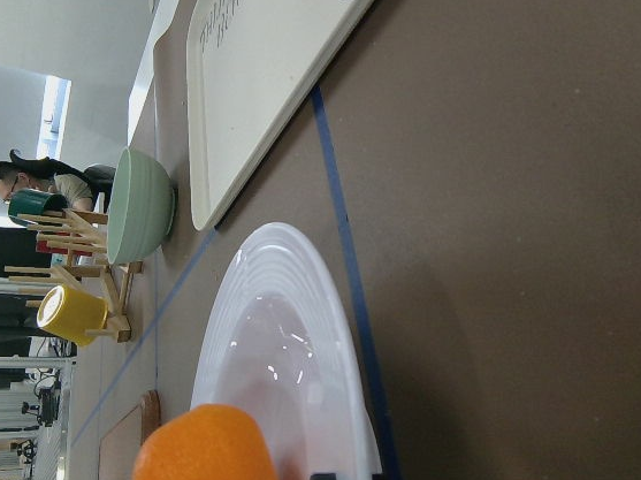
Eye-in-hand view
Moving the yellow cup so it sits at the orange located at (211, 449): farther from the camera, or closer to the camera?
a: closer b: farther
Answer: a
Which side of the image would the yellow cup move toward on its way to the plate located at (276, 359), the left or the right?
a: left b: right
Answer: b
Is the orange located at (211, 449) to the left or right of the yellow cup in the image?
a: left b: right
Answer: b
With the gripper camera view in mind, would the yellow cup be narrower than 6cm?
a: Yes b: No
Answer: b
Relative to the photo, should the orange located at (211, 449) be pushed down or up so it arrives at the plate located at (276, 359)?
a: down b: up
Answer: b
